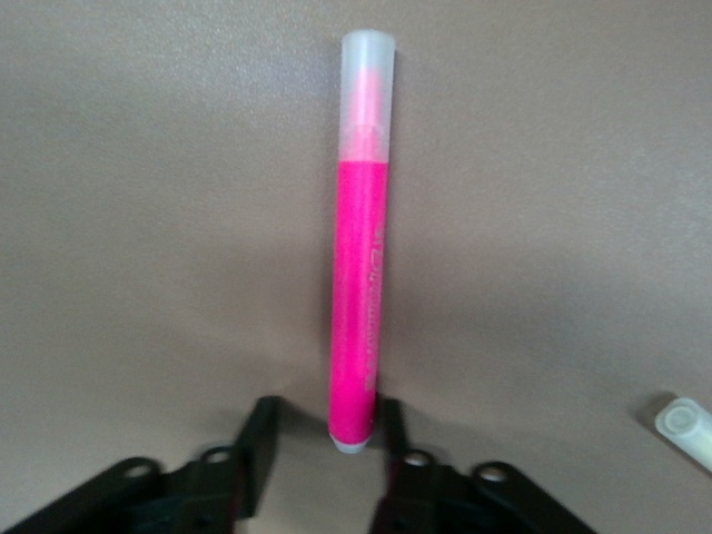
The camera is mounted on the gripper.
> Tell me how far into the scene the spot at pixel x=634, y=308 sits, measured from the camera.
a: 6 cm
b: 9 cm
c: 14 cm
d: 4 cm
c: 14 cm
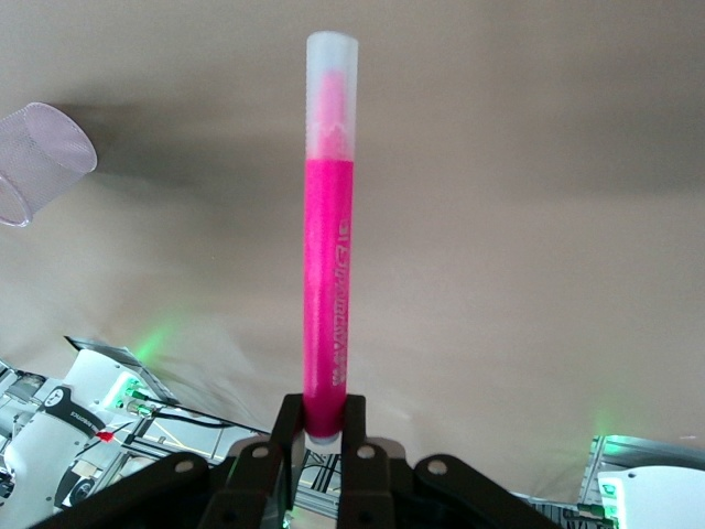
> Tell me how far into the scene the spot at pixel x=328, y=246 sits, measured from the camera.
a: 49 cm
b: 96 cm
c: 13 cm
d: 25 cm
c: 13 cm
